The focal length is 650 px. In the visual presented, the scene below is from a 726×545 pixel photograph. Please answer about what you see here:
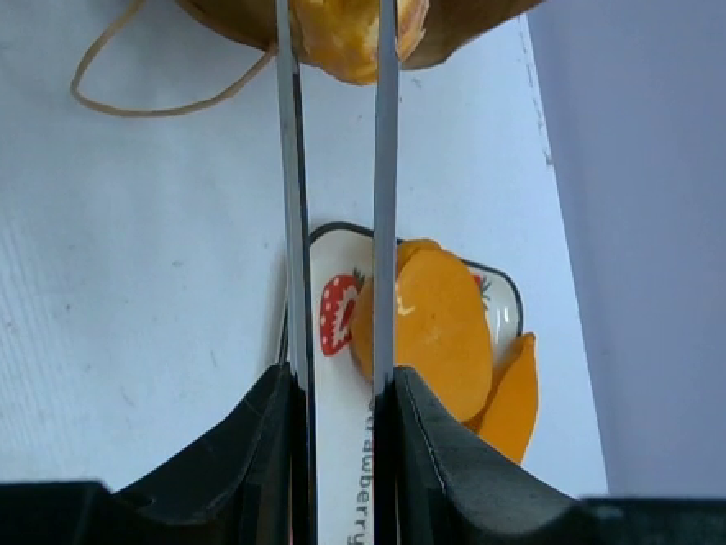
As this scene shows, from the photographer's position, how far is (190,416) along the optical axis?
386 millimetres

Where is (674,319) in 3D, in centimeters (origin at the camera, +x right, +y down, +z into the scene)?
(31.4, 4.8, 65.4)

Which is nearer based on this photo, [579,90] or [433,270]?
[433,270]

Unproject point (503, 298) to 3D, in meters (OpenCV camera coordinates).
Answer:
(0.127, 0.024, 0.586)

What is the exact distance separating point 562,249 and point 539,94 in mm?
161

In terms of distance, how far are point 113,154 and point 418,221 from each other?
251 millimetres

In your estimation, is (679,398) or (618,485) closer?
(679,398)

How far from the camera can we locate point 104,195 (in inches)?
13.92

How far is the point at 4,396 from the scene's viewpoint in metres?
0.316

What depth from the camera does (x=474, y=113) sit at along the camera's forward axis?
22.81 inches

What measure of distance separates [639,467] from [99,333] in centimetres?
62.7

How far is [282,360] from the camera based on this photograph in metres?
0.426

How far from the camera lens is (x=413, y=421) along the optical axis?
10.8 centimetres

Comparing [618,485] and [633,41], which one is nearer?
[633,41]

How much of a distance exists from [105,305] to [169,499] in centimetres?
30.5

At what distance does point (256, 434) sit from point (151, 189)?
0.303m

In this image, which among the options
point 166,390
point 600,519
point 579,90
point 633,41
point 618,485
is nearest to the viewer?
point 600,519

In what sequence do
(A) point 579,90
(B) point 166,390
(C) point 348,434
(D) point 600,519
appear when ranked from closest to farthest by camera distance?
(D) point 600,519 → (B) point 166,390 → (C) point 348,434 → (A) point 579,90

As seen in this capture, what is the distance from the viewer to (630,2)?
1.955 feet

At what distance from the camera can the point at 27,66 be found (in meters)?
0.328

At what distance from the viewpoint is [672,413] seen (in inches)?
26.97

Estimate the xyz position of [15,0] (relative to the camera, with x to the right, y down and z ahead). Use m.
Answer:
(-0.178, -0.139, 0.325)

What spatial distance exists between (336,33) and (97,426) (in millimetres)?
261
